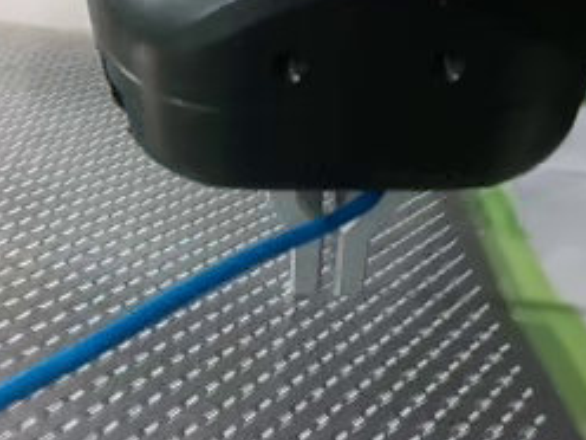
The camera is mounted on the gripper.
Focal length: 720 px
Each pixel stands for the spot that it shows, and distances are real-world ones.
direct distance the spot at pixel (164, 405)–the spot at pixel (69, 384): 51 millimeters.
measured depth of the spot at pixel (69, 384): 375 millimeters.
the spot at pixel (164, 405) vs the spot at pixel (74, 206) farther: The spot at pixel (74, 206).
the spot at pixel (69, 223) depth value: 502 millimeters.
camera-to-spot at pixel (469, 277) distance: 527 millimeters.
the spot at pixel (282, 322) depth (from camera): 448 millimeters.
camera range to the spot at pixel (100, 327): 417 millimeters.
distance the spot at pixel (100, 327) to the spot at pixel (74, 206): 136 millimeters.
